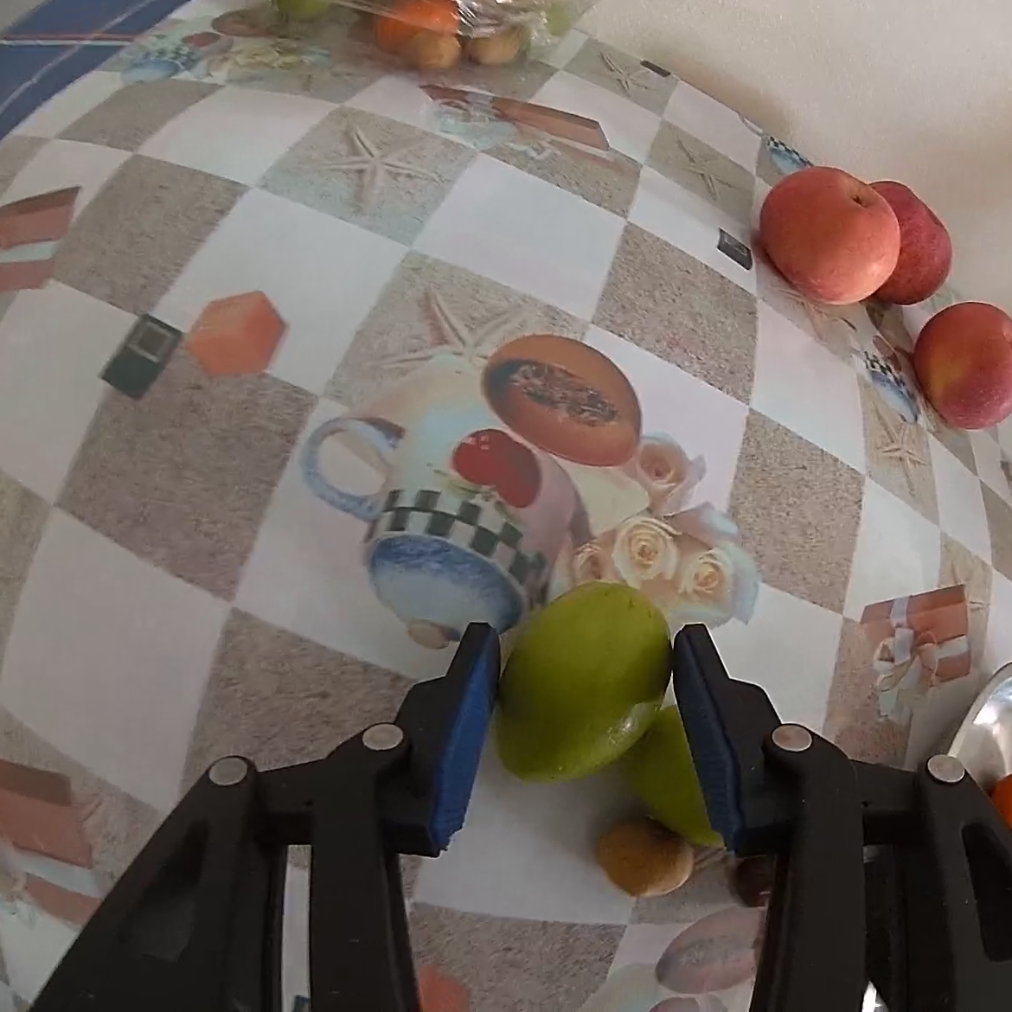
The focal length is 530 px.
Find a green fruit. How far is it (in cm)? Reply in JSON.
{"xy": [583, 689], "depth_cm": 10.6}
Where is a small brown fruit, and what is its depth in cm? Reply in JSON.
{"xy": [644, 858], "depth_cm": 11.9}
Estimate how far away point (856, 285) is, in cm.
21.4
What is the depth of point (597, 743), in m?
0.108
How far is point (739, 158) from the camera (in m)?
0.265
